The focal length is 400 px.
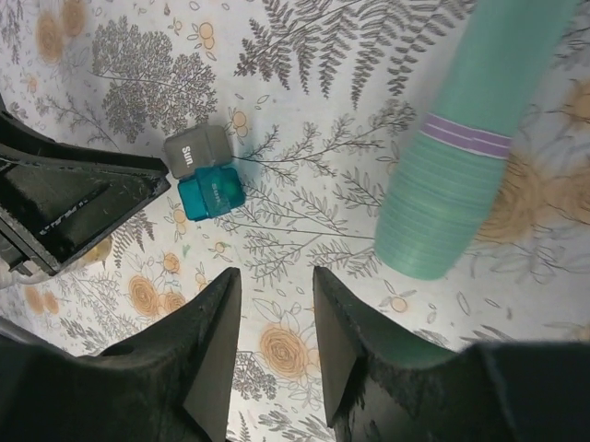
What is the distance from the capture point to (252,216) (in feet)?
0.88

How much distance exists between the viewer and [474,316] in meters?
0.21

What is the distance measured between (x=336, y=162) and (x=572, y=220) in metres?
0.12

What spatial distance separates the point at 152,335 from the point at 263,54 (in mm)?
197

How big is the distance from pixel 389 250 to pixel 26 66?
1.239 ft

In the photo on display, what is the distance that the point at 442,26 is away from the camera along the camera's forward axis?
18.8 cm

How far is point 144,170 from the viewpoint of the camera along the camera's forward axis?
0.808 ft

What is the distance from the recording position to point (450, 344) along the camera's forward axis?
0.728ft

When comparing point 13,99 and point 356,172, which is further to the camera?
point 13,99

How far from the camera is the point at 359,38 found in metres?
0.21

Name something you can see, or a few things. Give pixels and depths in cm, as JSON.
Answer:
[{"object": "mint-green organizer strip", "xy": [455, 157], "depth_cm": 16.0}]

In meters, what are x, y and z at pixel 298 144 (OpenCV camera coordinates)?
(0.002, -0.046, 0.239)

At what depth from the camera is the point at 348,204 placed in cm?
23.2

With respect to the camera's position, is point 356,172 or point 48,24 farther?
point 48,24

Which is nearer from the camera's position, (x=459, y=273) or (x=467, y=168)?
(x=467, y=168)

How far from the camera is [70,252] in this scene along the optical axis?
235 mm

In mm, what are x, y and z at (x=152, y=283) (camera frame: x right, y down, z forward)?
(-124, 54, 341)

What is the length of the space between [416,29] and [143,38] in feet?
0.63
